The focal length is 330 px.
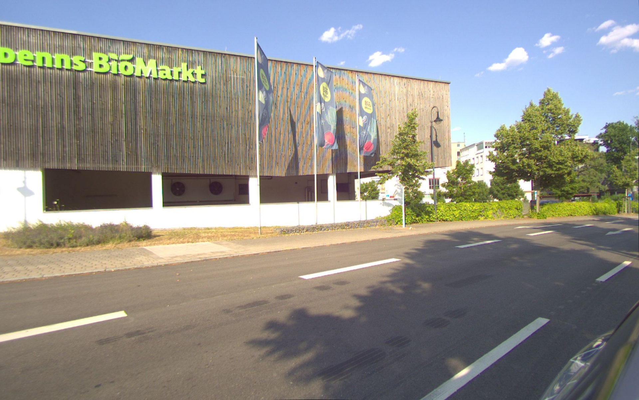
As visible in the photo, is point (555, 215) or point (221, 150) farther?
point (555, 215)

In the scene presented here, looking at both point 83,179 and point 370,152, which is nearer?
point 370,152

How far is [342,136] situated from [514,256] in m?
12.2

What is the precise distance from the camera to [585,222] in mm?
19563

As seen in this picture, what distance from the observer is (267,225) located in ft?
57.1

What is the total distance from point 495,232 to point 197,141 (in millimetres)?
14164

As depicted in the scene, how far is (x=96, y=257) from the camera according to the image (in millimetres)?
7991

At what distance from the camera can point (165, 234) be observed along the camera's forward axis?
509 inches

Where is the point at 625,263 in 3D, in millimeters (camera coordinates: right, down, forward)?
(7009, 1452, 7452)

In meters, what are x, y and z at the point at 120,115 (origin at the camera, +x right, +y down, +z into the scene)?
(-8.76, -3.51, 14.90)

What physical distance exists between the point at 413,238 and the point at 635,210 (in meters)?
30.4

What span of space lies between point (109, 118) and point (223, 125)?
194 inches

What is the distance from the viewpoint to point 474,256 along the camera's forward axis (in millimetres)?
8277

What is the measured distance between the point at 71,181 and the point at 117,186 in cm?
243

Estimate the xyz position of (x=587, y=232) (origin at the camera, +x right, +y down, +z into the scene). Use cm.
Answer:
(1171, 149, 1422)

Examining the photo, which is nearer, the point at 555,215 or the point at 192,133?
the point at 192,133

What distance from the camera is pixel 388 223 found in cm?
1745

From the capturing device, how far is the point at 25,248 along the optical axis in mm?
9273

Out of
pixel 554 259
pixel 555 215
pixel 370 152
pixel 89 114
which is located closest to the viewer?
pixel 554 259

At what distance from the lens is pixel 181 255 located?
8.37m

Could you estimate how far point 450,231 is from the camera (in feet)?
47.7

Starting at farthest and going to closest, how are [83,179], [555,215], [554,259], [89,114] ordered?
1. [555,215]
2. [83,179]
3. [89,114]
4. [554,259]

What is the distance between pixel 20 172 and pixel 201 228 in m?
7.47
